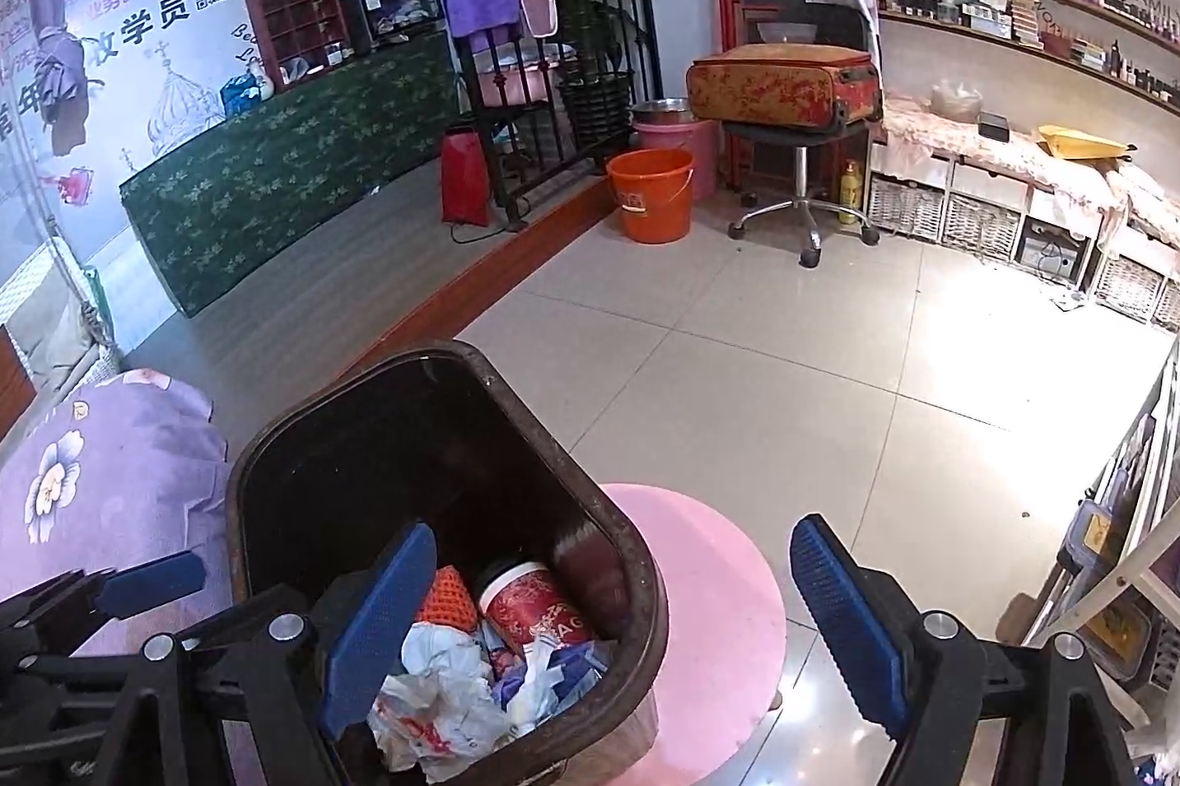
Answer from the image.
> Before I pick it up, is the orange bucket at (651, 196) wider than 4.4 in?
yep
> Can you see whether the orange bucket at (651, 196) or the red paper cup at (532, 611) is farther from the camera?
the orange bucket
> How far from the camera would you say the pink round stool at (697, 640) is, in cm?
44.4 cm
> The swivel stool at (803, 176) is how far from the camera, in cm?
144.2 cm
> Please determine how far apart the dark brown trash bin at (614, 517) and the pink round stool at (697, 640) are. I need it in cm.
30.2 cm
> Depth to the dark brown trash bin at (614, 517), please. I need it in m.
0.219 m
